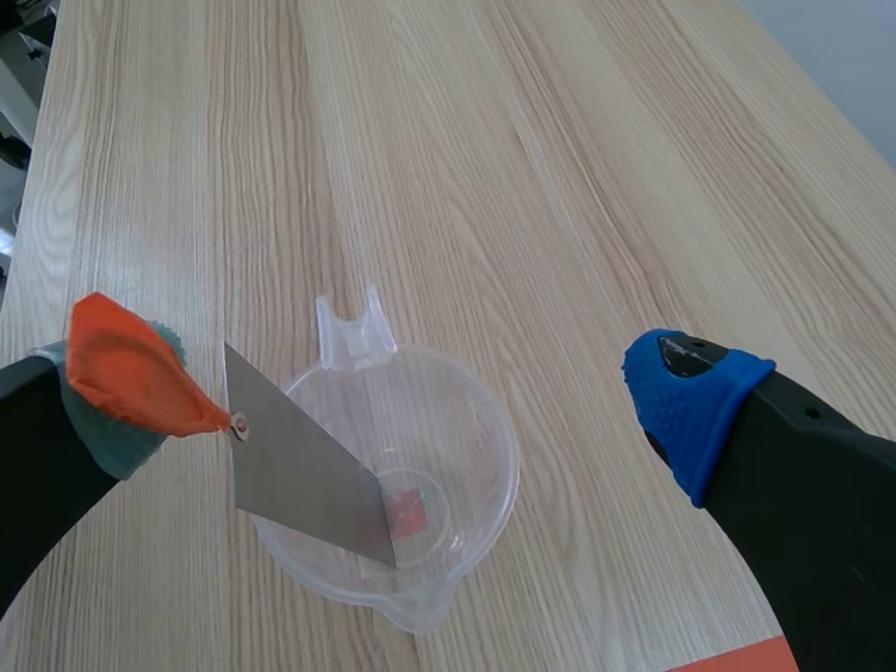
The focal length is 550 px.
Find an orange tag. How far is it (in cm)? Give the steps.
Pixel: (122, 367)
Edges: (72, 317), (189, 434)
Size in the image = √((189 − 72)² + (434 − 317)²) = 165 px
True size ≈ 2.6 cm
Distance from the camera = focal length × true size / size in the image = 550 × 2.6 / 165 = 8.7 cm
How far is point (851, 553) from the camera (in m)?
0.064
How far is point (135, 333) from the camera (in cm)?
8.8
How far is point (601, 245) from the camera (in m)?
0.351
